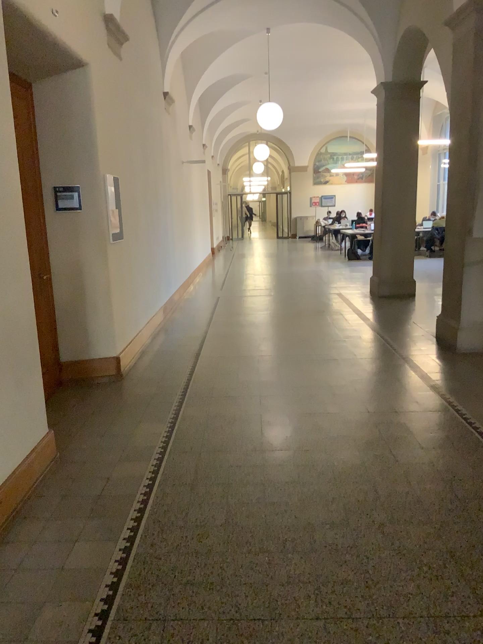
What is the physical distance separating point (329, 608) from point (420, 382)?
274 centimetres

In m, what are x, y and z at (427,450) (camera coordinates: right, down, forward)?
(1.16, 0.84, 3.31)

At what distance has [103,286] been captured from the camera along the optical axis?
15.6 feet

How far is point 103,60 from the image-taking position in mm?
4746

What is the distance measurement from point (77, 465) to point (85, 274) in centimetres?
198

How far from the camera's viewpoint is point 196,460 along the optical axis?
129 inches

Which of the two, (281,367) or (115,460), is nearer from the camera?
(115,460)

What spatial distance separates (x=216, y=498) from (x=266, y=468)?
43cm

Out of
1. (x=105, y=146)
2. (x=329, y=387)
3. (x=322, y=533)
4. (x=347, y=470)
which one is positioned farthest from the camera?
(x=105, y=146)

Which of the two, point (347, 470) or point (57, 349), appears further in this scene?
point (57, 349)

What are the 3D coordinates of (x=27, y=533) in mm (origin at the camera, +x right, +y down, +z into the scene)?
(-1020, 1047, 2566)

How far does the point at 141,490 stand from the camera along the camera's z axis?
294 centimetres

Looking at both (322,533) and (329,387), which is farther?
(329,387)

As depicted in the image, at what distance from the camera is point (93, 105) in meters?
4.44

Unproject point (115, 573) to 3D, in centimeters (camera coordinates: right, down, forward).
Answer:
(-53, 110, 228)

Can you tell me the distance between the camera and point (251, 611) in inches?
81.2

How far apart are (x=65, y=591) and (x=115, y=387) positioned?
2503 mm

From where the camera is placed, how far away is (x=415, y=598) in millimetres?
2090

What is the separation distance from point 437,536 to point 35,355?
228 centimetres

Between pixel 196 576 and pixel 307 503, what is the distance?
750 mm

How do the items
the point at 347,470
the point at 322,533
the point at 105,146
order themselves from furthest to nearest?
the point at 105,146 → the point at 347,470 → the point at 322,533

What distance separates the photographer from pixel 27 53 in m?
3.60

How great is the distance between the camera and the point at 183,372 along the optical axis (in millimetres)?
4922
